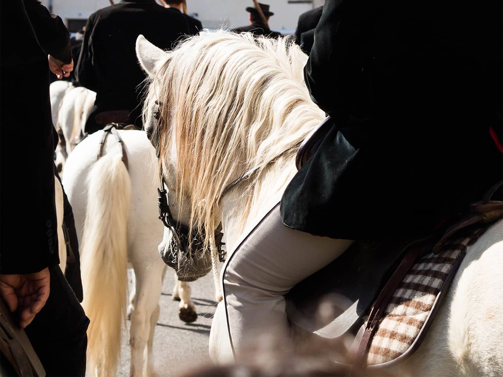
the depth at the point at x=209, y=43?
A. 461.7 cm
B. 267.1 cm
B.
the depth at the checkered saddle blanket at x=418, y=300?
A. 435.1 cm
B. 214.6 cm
B.
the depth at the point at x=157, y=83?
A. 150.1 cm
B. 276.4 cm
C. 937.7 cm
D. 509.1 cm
B.
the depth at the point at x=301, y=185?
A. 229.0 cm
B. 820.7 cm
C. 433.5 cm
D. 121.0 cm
A.
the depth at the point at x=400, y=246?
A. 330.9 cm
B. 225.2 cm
B.
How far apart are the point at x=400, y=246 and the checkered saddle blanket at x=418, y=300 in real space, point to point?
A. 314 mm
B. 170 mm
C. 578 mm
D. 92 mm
B.
